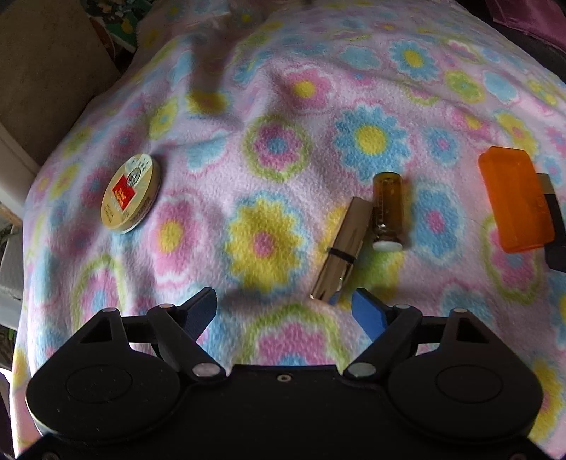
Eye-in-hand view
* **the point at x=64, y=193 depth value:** 20.7 centimetres
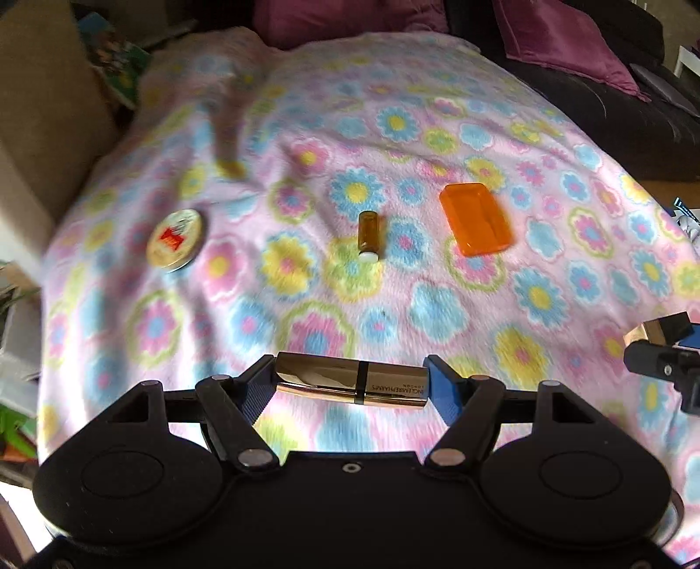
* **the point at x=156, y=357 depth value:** 26.1 centimetres
